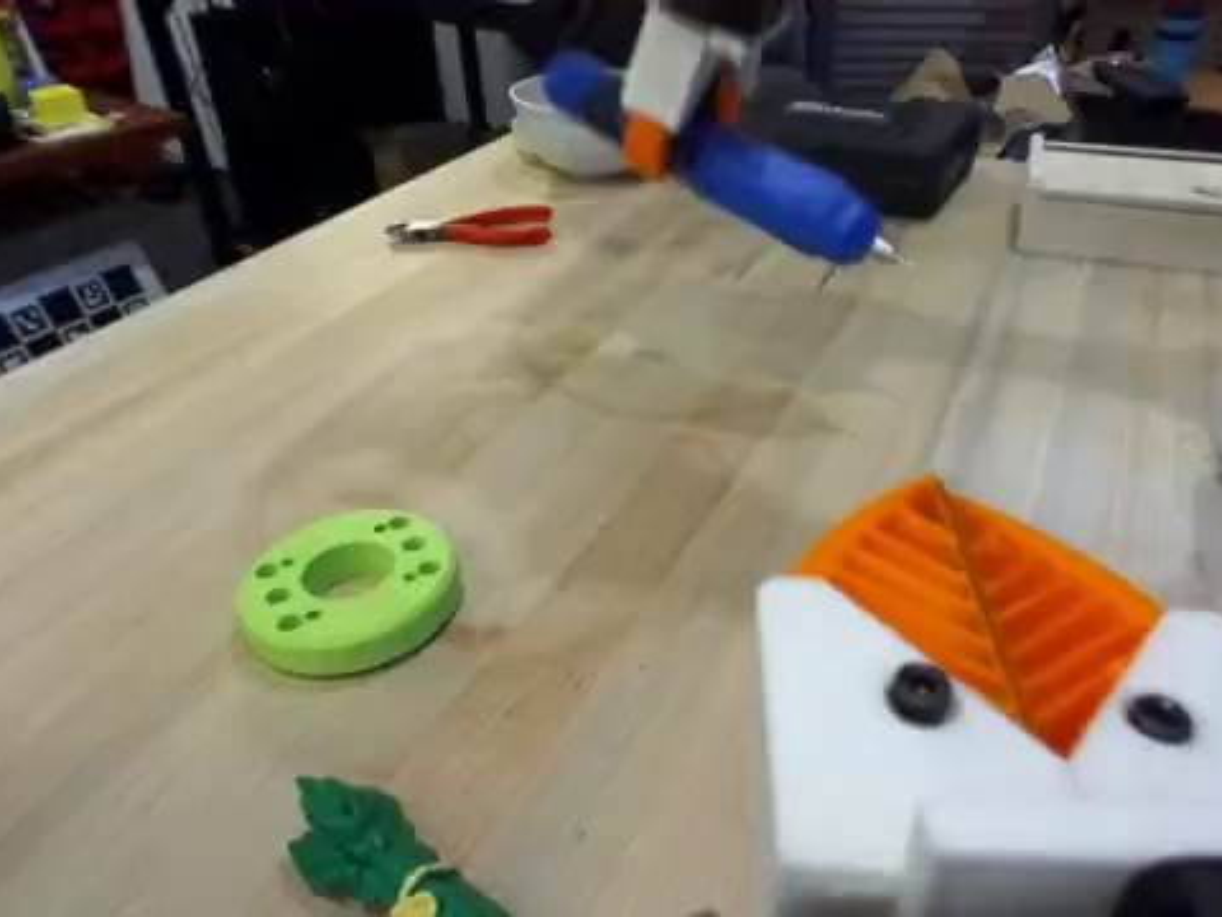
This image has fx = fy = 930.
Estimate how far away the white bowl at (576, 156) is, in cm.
81.8
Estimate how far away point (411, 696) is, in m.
0.367
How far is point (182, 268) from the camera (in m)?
2.759
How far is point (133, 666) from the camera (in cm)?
37.9
